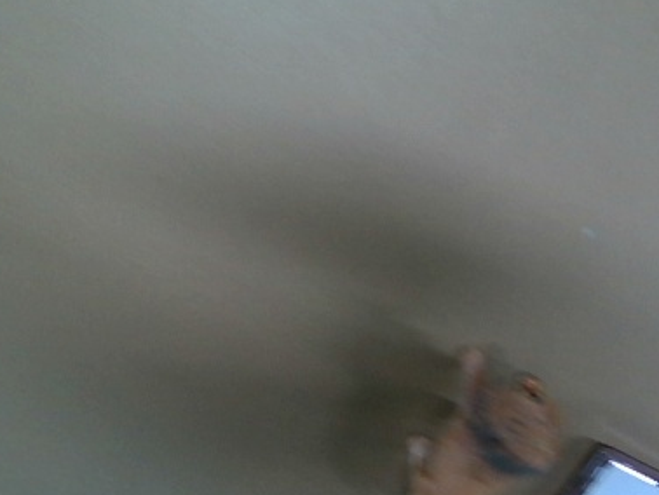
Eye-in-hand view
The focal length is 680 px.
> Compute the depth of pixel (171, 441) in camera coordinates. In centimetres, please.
32.5cm
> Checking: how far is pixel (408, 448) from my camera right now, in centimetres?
32.2cm
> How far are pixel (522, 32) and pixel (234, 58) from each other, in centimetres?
11.5cm
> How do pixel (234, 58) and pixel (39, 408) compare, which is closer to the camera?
Pixel (234, 58)
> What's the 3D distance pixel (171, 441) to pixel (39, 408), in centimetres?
6.4cm
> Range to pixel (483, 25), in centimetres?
27.1cm
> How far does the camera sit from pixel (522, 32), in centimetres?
27.1cm
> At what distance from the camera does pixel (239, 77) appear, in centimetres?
28.0cm
